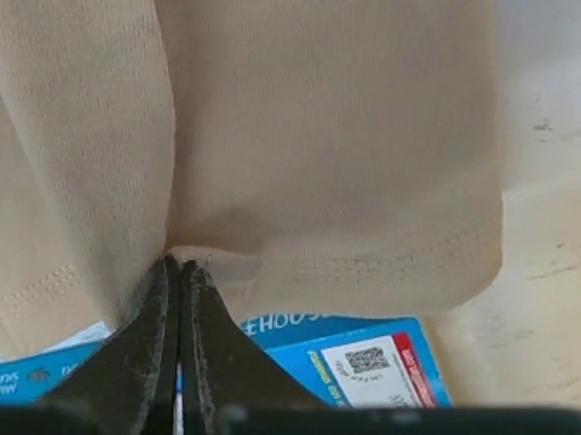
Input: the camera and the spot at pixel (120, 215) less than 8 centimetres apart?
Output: no
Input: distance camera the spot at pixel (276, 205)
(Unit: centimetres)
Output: About 18.7 centimetres from the camera.
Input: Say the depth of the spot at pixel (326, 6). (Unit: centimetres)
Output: It's 15.5 centimetres away.
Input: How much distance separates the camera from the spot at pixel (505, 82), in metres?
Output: Around 0.181 metres.
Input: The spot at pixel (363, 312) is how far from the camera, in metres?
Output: Depth: 0.211 metres.
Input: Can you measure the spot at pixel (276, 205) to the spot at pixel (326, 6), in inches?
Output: Around 2.2 inches, point to point.
